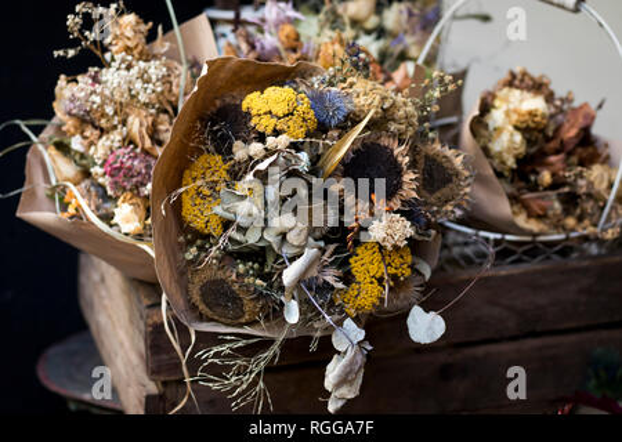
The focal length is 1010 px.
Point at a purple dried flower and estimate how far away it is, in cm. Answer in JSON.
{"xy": [129, 171], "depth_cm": 101.1}
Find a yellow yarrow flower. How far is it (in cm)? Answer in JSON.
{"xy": [203, 194], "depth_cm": 93.9}
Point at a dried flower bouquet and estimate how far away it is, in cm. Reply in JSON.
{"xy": [293, 227], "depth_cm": 89.0}
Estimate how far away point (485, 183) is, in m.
1.116
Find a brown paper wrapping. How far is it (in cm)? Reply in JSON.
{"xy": [180, 159], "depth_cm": 95.0}
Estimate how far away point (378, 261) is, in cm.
93.0
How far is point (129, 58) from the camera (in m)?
1.049
